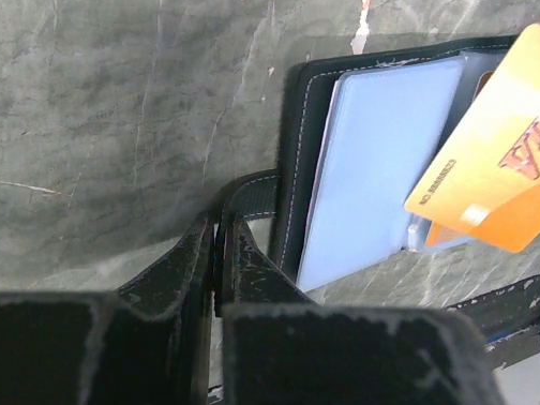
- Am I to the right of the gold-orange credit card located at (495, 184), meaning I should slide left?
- Nope
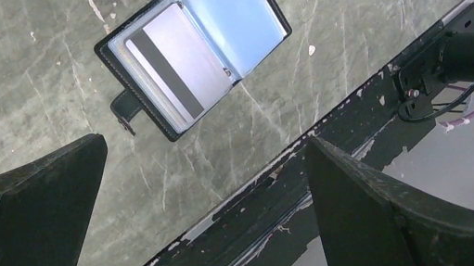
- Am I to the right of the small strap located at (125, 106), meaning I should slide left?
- Yep
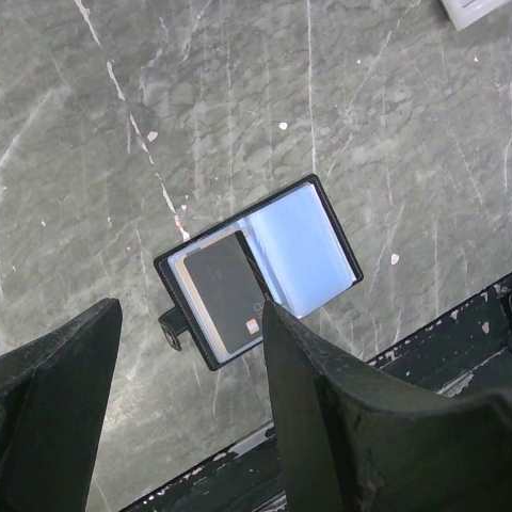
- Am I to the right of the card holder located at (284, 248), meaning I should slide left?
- Nope
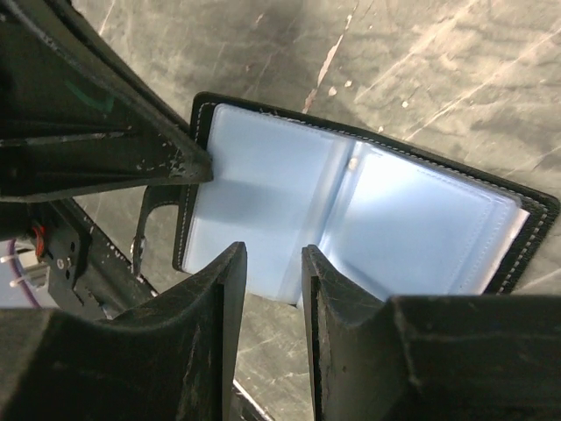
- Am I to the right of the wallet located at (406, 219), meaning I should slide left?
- Nope
